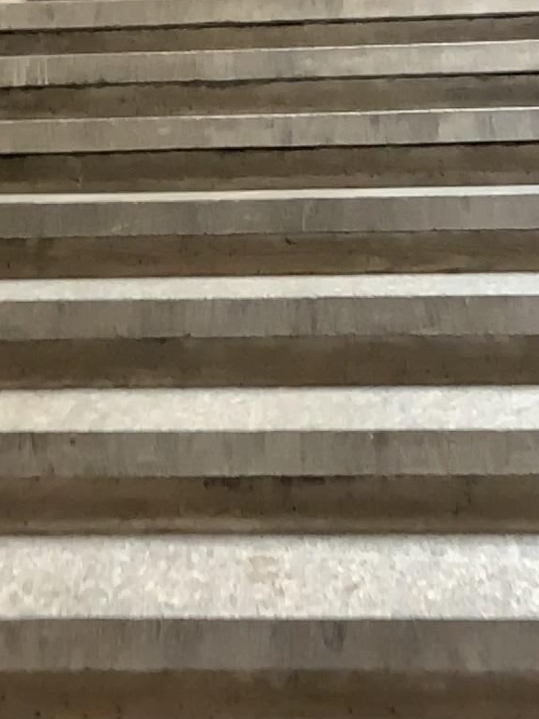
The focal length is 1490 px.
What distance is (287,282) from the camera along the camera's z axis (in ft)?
8.55

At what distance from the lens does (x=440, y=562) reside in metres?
1.95

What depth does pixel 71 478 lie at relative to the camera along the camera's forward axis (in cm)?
218

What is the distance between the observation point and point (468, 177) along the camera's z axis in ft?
9.33

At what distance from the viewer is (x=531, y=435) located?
2104 millimetres

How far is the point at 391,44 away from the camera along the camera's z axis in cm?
342

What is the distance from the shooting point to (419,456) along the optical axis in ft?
6.92

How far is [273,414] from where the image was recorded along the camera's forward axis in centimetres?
222

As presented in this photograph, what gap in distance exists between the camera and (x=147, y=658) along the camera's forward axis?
1.82 metres
